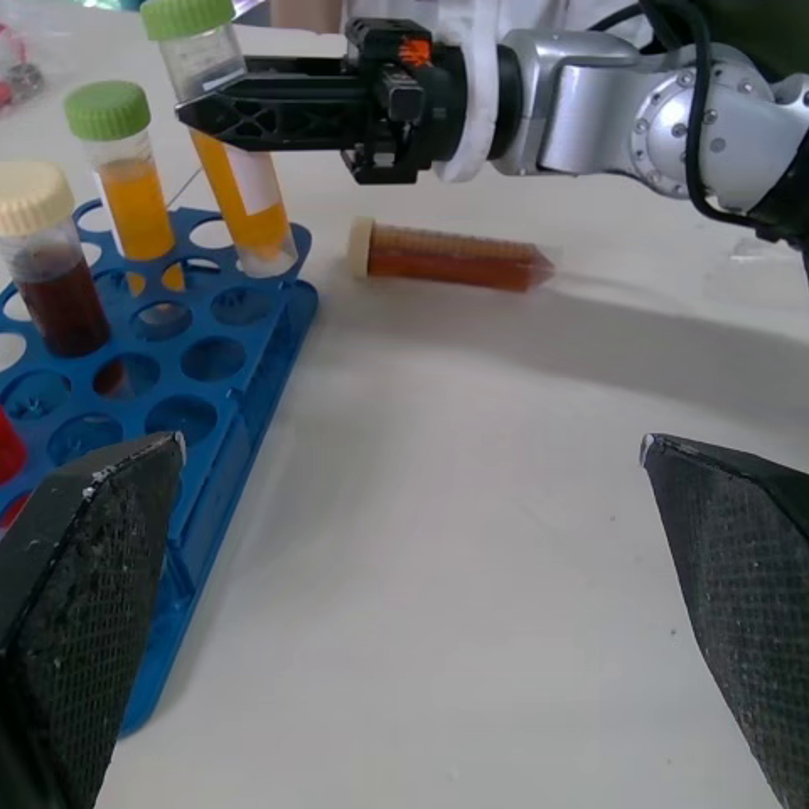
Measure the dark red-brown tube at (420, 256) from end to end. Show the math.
True size ≈ 11.1 cm
Endpoints: (349, 245), (549, 276)
Size in the image = √((549 - 349)² + (276 - 245)²) = 202 px
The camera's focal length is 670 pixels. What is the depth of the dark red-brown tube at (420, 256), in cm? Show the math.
Depth = focal length · true size / size in the image = 670 · 11.1 / 202 = 36.8 cm
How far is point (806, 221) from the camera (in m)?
0.277
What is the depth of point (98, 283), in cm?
31.8
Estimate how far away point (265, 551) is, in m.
0.269
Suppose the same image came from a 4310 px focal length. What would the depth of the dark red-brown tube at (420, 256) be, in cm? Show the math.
Depth = focal length · true size / size in the image = 4310 · 11.1 / 202 = 236.8 cm
